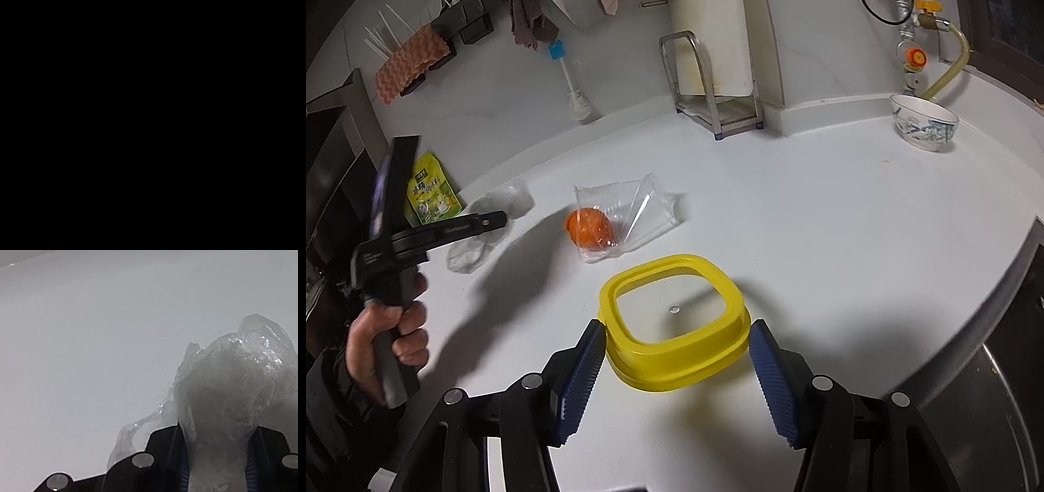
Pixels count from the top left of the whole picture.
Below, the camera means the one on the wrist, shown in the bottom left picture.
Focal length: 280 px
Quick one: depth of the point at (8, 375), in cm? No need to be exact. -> 22 cm.
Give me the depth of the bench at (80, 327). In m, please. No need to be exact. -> 0.25 m.
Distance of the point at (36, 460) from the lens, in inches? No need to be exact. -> 7 in.
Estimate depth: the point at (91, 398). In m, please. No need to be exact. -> 0.20 m.
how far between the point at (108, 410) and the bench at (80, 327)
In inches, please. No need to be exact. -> 4 in.
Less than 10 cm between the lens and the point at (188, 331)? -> No.
